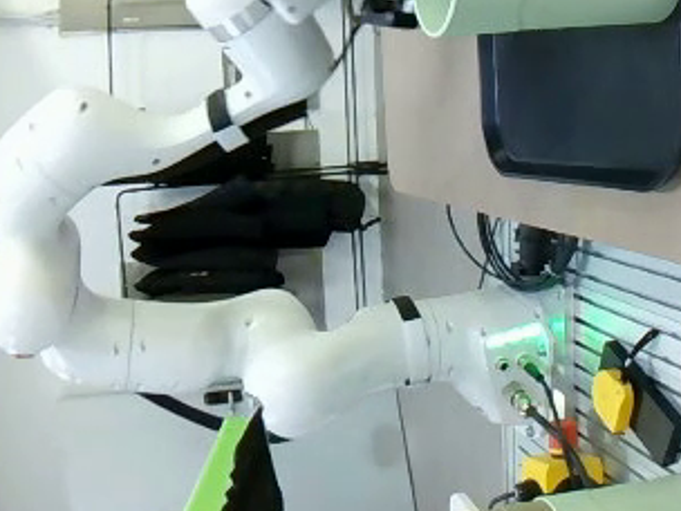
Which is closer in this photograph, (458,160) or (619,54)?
(619,54)

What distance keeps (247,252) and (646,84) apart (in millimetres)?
3533

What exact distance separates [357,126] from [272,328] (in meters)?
3.48

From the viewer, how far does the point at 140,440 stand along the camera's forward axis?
169.32 inches

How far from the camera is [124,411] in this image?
13.983ft

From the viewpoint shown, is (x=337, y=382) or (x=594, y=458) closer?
(x=594, y=458)

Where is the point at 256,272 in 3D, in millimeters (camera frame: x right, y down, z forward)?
(-417, 85, 3996)

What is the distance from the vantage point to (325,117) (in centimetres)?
433.5

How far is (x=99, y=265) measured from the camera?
411.9cm

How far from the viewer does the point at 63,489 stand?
4.27m

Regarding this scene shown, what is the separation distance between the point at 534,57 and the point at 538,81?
0.083 ft

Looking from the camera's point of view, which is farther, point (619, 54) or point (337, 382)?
point (337, 382)

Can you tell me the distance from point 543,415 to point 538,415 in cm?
1.6

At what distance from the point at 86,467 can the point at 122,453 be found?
0.740ft

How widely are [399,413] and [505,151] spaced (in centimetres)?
406.9

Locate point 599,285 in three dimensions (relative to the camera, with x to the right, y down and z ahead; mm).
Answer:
(295, 37, 895)

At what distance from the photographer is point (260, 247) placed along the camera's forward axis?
4000 mm

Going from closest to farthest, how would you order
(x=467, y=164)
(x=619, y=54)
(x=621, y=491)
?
(x=619, y=54) → (x=621, y=491) → (x=467, y=164)

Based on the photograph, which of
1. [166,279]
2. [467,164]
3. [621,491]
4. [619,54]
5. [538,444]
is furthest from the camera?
[166,279]

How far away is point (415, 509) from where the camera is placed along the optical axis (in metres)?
4.68

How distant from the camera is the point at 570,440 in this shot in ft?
3.04

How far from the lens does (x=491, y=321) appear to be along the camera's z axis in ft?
3.27

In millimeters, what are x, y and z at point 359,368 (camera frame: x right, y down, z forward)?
(22, 140, 998)
